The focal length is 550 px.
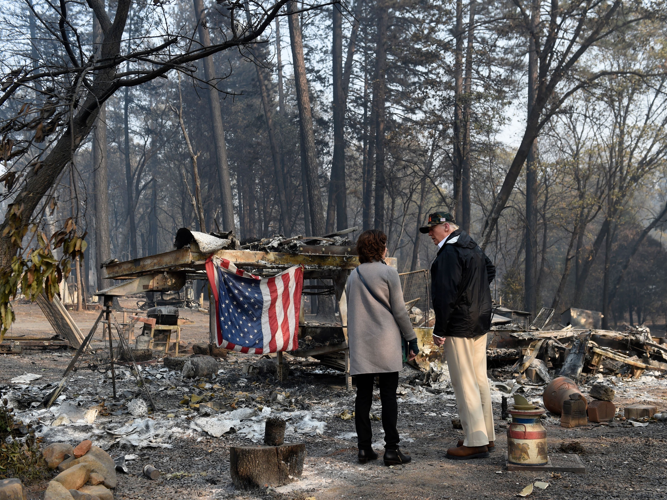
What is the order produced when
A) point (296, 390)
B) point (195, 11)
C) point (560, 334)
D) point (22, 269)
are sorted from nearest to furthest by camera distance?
point (22, 269), point (296, 390), point (560, 334), point (195, 11)

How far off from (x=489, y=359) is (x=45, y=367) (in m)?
8.82

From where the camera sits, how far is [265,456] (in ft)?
14.6

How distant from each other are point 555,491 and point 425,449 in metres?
1.64

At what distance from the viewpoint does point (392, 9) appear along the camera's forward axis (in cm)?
2923

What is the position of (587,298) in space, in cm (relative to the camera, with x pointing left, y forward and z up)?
(-1565, 3391, -297)

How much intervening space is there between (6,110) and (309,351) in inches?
1232

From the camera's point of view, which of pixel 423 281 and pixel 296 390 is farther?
pixel 423 281

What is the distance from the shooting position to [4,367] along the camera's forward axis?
35.4 feet

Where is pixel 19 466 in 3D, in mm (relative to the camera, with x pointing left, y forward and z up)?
(2530, 4459, -1742)

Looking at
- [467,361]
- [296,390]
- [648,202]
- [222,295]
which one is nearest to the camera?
[467,361]

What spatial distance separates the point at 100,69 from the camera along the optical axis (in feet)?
18.4

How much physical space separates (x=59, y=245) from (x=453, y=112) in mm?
22155

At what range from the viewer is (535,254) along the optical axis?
24.1 metres

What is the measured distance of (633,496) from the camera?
3.90 metres

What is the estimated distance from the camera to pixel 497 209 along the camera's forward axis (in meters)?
16.3

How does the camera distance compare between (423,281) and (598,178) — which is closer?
(423,281)

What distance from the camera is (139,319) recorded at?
14.7 metres

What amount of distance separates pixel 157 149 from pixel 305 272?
33.4 metres

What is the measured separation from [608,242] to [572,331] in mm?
17431

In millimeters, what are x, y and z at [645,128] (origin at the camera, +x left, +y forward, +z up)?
(-13841, 24441, 5393)

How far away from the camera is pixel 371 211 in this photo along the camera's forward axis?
3118 centimetres

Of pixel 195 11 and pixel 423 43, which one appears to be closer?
pixel 423 43
